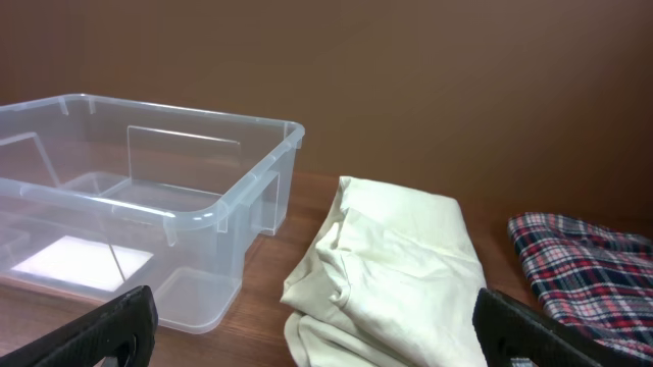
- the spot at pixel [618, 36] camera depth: 18 inches.
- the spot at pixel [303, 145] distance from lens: 24 inches.
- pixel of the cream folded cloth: [393, 269]
